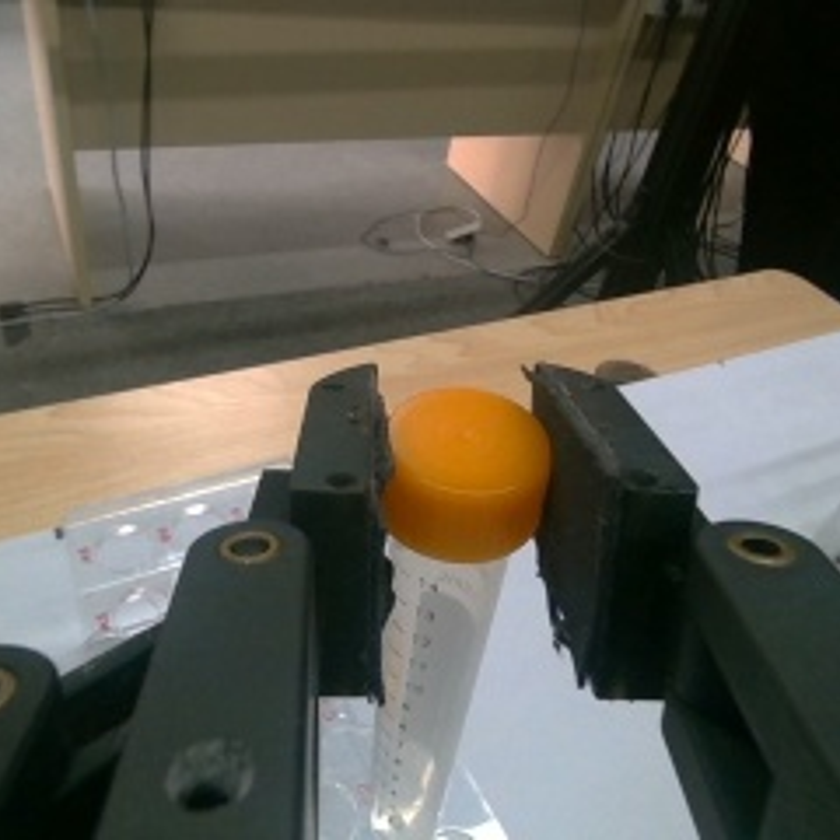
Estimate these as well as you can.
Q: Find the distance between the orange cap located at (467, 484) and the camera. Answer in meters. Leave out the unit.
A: 0.095
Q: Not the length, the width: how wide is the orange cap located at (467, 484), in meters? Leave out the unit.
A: 0.019
